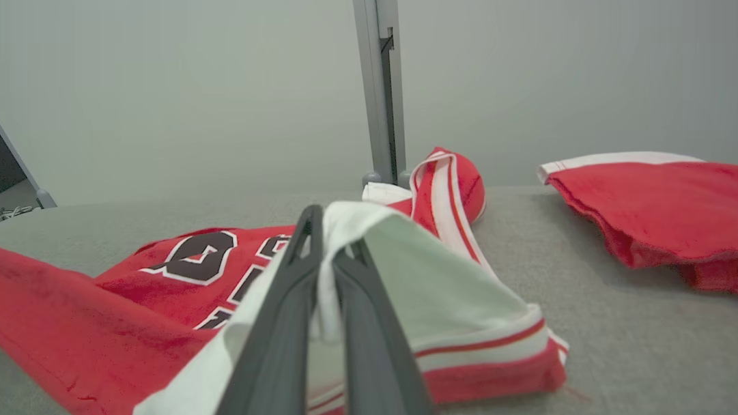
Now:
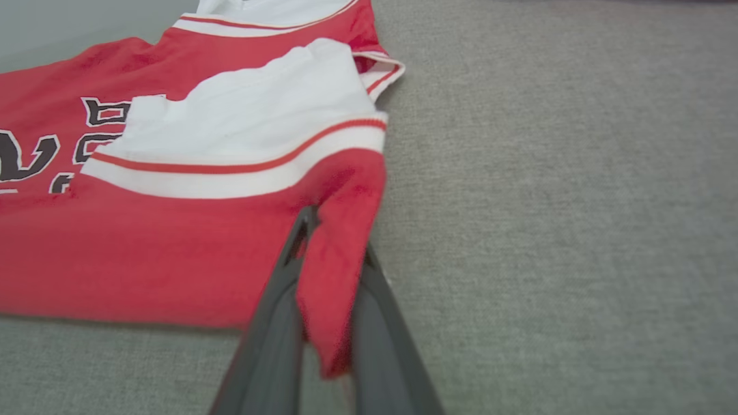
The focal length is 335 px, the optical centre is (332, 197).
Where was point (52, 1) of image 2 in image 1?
[144, 148]
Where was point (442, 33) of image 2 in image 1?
[561, 332]
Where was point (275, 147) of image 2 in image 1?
out of view
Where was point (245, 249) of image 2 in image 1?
out of view
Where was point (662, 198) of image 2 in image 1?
out of view
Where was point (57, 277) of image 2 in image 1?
out of view
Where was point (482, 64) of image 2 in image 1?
[622, 399]
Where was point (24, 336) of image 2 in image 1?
out of view
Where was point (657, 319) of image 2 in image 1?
out of view
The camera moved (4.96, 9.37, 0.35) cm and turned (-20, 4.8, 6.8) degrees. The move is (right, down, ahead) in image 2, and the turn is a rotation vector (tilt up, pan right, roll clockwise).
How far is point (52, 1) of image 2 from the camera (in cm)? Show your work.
Same point in image 1: (144, 148)
Lens distortion: too large to triangulate
Depth: about 66.8 cm
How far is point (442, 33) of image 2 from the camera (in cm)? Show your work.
Same point in image 1: (561, 332)
Lens distortion: small
Without the rotation = (561, 332) rotated by (20, -4.8, -6.8) degrees = (516, 182)
Disparity in y = 182 - 33 = 149 px
Pixels from centre = 182 - 197 = -15 px
Depth = (focal length * move down - pixels from centre * move ahead) / disparity = (335 * 9.37 - (-15) * 0.35) / 149 = (3138.95 - (-5.25)) / 149 = 3144.2 / 149 = 21.1 cm
